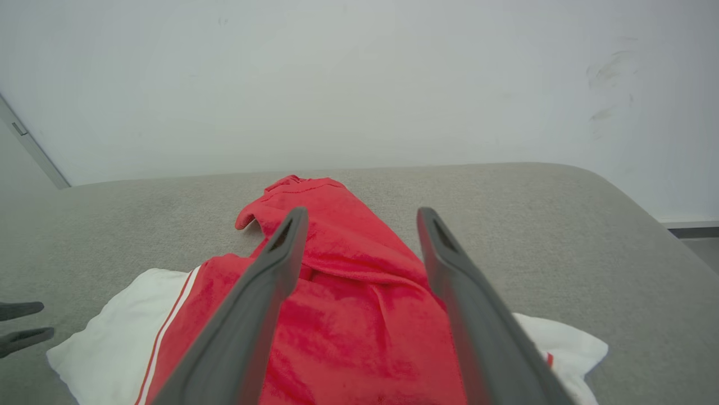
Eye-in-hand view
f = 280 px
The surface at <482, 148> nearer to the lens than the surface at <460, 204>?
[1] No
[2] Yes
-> [1]
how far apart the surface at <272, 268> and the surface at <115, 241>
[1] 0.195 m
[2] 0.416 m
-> [2]
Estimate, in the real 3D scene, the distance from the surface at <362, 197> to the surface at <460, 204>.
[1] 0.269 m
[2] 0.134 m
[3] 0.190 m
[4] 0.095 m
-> [2]
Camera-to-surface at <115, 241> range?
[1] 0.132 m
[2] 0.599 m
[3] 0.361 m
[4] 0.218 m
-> [3]
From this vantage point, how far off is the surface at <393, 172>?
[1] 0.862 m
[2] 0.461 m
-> [2]
